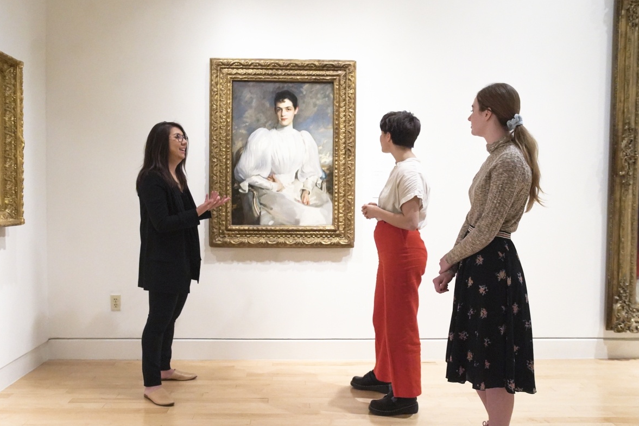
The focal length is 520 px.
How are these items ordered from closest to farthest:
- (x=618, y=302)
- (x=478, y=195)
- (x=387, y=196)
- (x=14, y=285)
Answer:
(x=478, y=195), (x=387, y=196), (x=14, y=285), (x=618, y=302)

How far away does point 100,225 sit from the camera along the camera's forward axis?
358cm

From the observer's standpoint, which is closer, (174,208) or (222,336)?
(174,208)

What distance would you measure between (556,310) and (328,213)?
1.81 m

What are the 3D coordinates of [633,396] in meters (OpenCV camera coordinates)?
(1.86, 1.08, 3.07)

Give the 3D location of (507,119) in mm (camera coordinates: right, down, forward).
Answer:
(755, -374, 2104)

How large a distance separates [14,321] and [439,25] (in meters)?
3.43

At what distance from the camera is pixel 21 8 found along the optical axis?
3250 mm

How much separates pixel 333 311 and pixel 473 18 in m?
2.29

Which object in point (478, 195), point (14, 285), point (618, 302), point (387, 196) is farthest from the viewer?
point (618, 302)

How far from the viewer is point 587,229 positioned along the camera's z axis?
12.4 ft

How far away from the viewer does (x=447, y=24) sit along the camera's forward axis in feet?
12.1

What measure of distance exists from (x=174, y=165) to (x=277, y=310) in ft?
4.32

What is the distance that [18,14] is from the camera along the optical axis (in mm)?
3213

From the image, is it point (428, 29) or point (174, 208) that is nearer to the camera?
point (174, 208)

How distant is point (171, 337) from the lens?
3.15 m

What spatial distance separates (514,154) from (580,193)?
209 cm

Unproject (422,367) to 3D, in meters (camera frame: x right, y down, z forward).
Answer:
(0.71, 1.06, 3.56)

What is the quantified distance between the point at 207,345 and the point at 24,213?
1.49 m

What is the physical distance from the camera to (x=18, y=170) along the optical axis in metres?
3.09

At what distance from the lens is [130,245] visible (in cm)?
359

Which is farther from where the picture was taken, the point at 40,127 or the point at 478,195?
the point at 40,127

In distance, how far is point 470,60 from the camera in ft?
12.1
